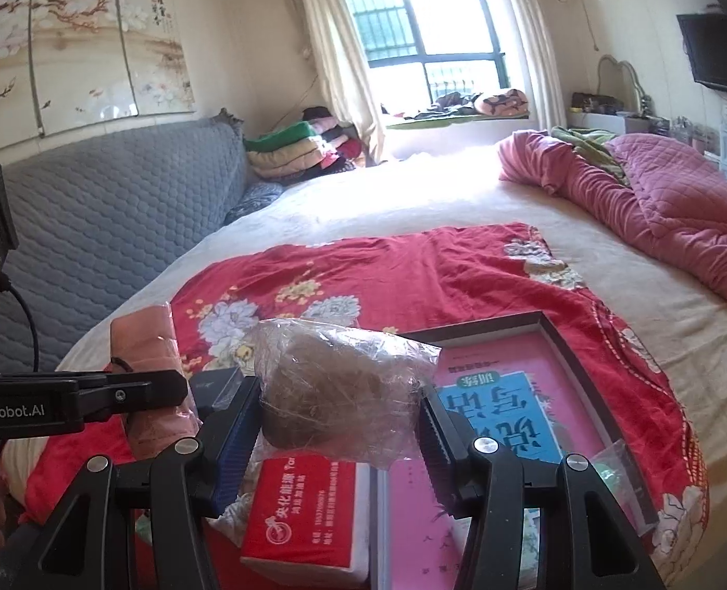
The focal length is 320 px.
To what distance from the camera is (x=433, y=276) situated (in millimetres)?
551

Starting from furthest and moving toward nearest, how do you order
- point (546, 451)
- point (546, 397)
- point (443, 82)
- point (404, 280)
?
1. point (443, 82)
2. point (404, 280)
3. point (546, 397)
4. point (546, 451)

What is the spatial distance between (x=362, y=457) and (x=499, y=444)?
4.5cm

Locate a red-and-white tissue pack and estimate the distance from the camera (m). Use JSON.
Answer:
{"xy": [309, 516], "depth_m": 0.161}

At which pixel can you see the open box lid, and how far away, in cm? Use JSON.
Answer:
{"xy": [543, 329], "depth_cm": 36.1}

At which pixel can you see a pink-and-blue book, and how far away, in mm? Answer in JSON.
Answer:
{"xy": [517, 412], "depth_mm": 282}

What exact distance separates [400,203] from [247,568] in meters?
1.000

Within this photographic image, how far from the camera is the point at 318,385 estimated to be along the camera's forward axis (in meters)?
0.100

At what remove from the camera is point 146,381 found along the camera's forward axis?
0.387 ft

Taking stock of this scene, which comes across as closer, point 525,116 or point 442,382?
point 442,382

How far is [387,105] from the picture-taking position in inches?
117.65

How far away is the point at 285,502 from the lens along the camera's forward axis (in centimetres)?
17.0

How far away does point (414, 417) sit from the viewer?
0.327 feet

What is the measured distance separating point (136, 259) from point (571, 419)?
1161 mm

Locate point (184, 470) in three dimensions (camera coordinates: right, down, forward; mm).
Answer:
(-43, 43, 61)

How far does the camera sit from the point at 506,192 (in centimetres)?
93.6

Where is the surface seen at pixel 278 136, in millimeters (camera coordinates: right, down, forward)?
(-519, -1006, 1808)

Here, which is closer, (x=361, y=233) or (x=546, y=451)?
(x=546, y=451)

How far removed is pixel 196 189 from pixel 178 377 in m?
1.398

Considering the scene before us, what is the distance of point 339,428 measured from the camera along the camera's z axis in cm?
9.7
